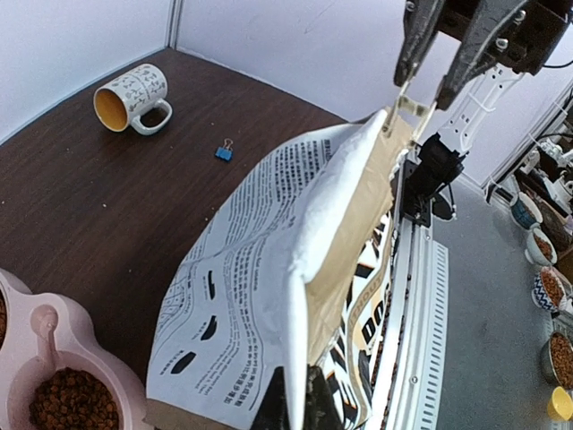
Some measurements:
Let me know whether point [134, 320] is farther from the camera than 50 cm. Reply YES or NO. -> NO
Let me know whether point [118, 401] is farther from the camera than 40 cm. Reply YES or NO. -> NO
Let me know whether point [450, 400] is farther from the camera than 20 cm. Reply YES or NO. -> YES
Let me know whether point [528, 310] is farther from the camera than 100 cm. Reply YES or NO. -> NO
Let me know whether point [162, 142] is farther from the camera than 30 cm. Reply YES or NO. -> YES
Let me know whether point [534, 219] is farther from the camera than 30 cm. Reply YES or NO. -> YES
